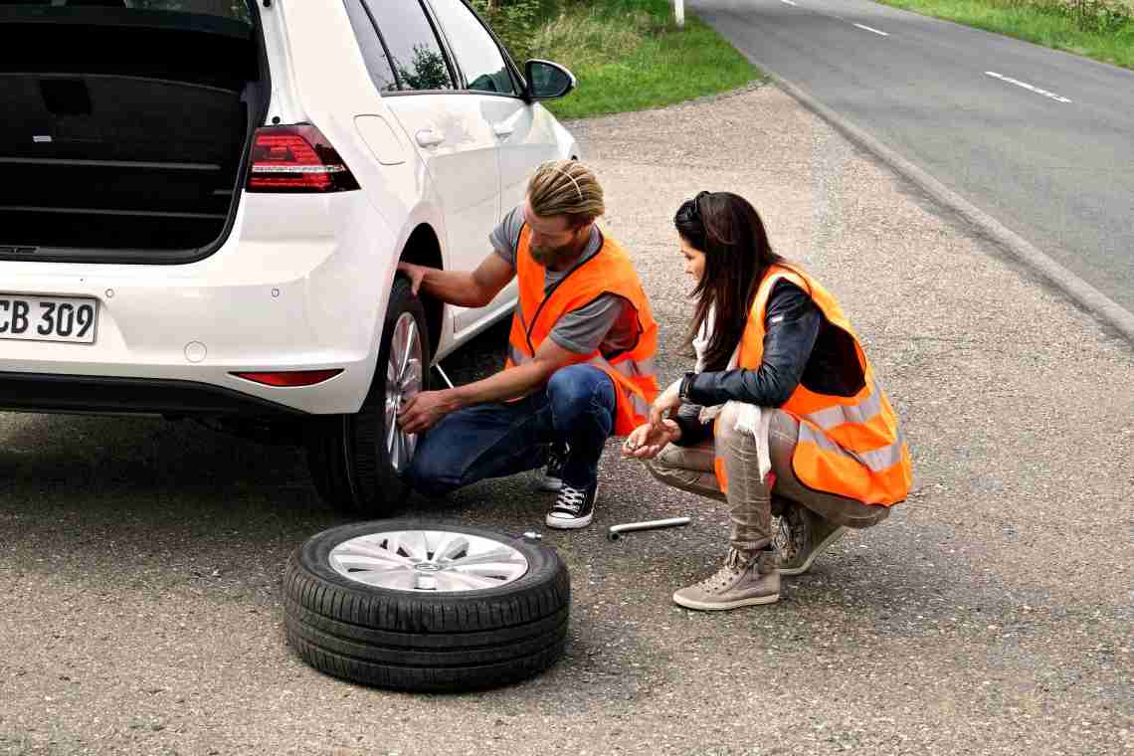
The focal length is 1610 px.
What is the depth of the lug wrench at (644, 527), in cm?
528.5
